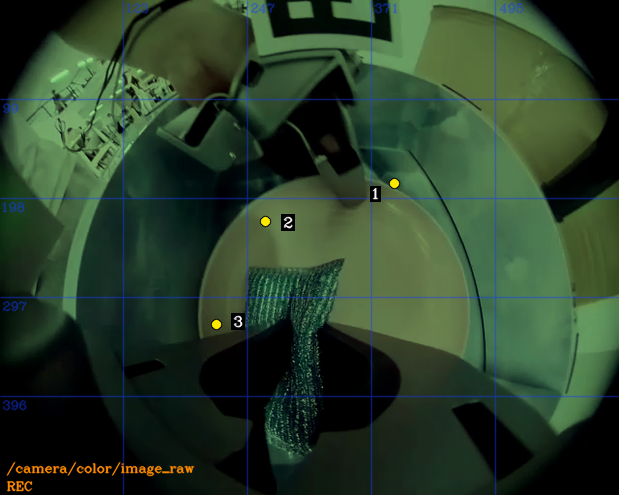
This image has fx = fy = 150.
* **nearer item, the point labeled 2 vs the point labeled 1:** point labeled 2
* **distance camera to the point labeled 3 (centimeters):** 10.6
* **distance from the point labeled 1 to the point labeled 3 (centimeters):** 26.7
